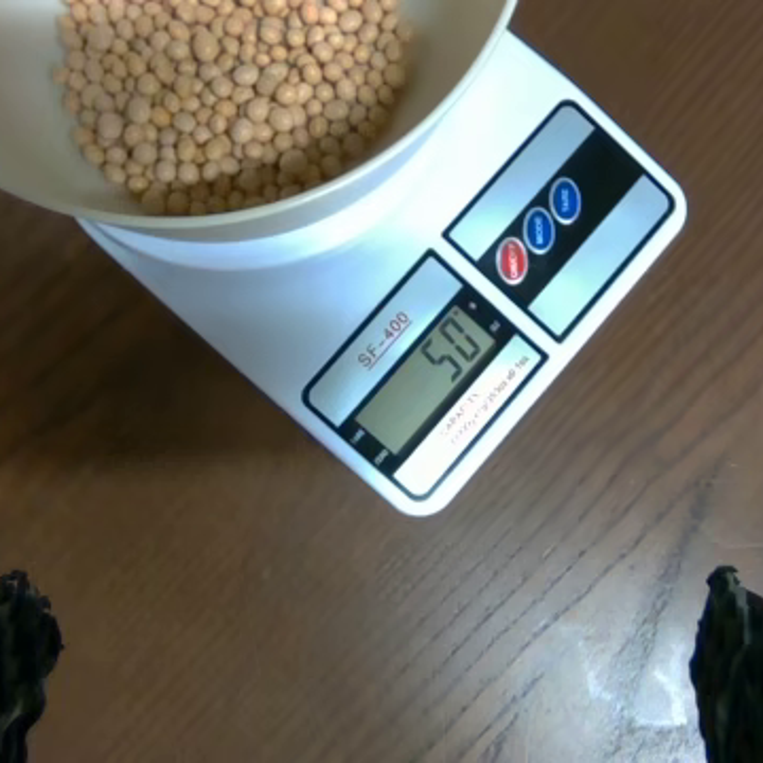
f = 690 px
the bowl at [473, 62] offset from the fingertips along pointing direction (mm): 106
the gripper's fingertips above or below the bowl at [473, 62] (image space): below
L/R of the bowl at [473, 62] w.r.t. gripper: right
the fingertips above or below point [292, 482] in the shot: below
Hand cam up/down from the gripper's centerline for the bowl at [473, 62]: up
